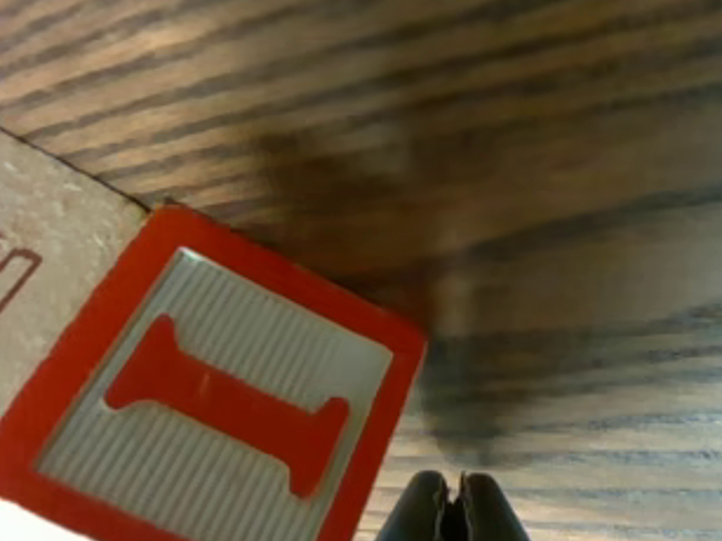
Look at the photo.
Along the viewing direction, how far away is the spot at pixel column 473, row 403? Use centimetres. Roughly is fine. 9 cm.
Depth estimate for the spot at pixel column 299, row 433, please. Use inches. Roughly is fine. 3 in.
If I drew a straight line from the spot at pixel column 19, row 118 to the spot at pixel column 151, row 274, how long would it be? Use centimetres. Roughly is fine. 2 cm.
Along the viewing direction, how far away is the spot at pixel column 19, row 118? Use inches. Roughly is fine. 3 in.
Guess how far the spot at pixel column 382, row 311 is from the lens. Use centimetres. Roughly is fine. 8 cm.
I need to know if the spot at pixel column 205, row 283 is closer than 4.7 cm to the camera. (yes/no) No.
